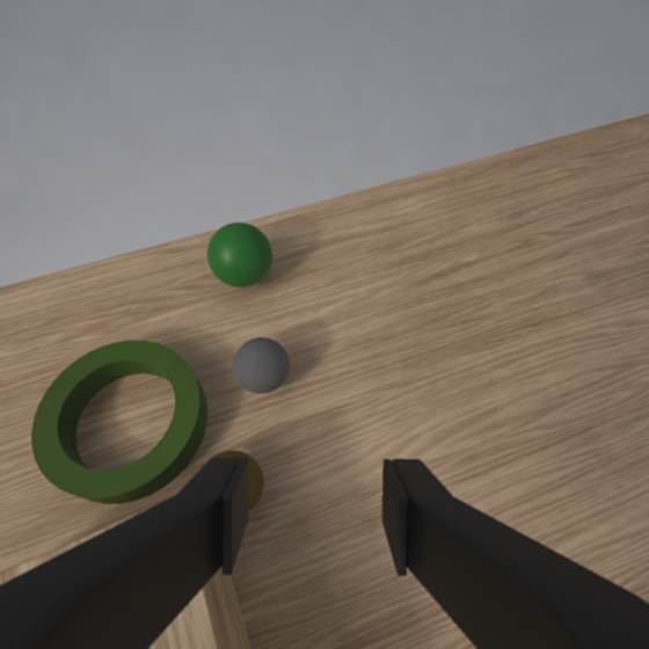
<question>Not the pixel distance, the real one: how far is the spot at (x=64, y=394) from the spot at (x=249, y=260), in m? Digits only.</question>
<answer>0.158</answer>
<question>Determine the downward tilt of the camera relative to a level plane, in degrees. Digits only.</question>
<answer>59</answer>
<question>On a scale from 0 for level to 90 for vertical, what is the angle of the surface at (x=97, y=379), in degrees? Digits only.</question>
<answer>90</answer>
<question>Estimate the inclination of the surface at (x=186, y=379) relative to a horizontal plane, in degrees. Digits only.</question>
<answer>0</answer>
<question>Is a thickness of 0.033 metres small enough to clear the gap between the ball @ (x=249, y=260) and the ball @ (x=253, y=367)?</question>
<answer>yes</answer>
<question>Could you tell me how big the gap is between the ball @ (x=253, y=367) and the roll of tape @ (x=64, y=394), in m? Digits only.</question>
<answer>0.026</answer>
